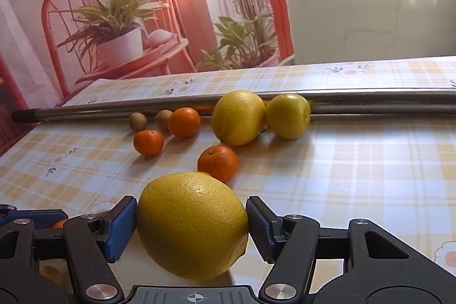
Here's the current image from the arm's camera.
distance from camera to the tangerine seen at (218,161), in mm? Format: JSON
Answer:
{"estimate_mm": 271}
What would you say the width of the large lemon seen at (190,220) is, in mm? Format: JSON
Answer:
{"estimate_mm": 47}
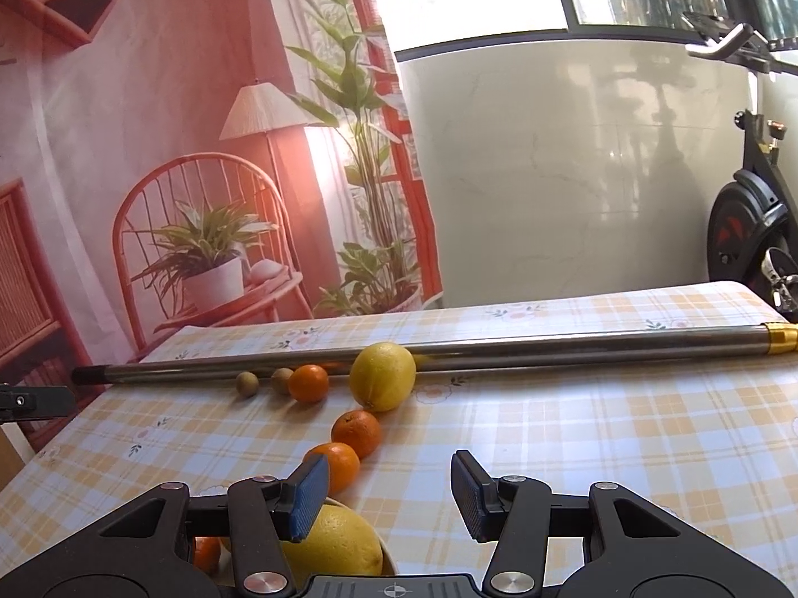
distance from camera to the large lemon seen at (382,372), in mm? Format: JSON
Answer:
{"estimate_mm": 335}
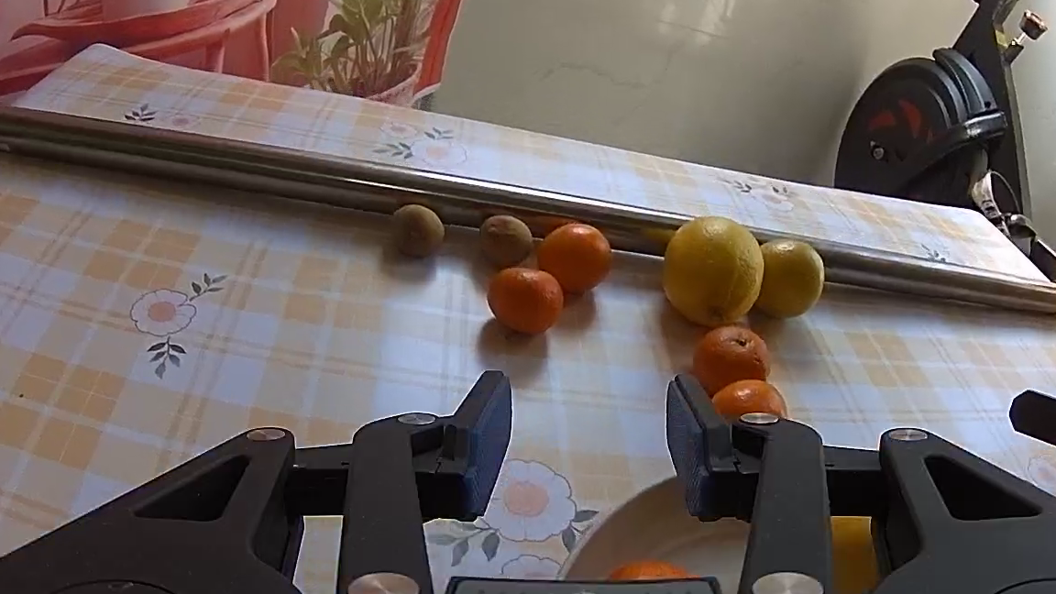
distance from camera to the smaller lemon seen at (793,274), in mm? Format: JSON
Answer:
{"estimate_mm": 376}
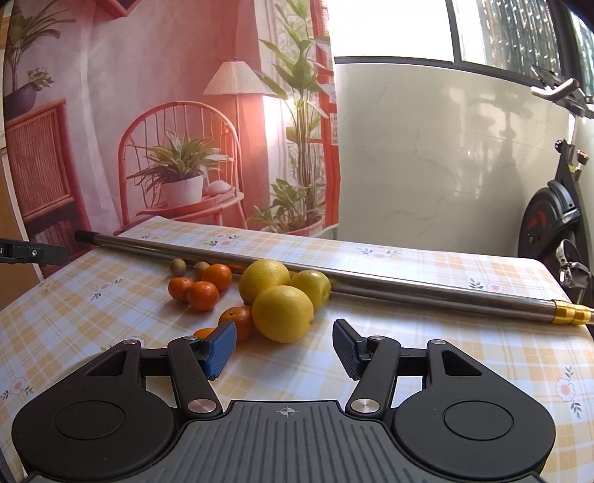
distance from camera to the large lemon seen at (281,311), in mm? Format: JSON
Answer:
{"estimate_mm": 251}
